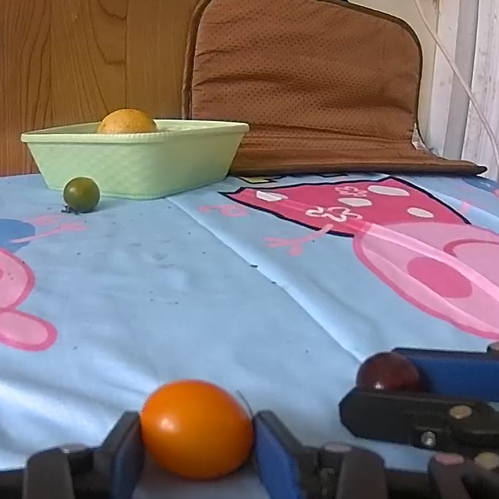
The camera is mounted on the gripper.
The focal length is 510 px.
To drag the orange fruit at <125, 118> across to the orange tomato at <198, 431>, does it go up or down in the image?
Answer:
down
Looking at the picture, is the orange tomato at <198, 431> down or up from the green basket at <186, 155>? Just say which.
Answer:
down
Suppose the green basket at <186, 155> doesn't move. Would the orange tomato at <198, 431> have to travel farther from the camera or closer to the camera to reach it?
Answer:
farther
quick depth q: does the orange fruit at <125, 118> need to go farther from the cam or closer to the cam to get to the orange tomato at <198, 431>?
Answer:
closer
In terms of width, is the orange tomato at <198, 431> smaller than 7 cm? True or false?
Answer:
true
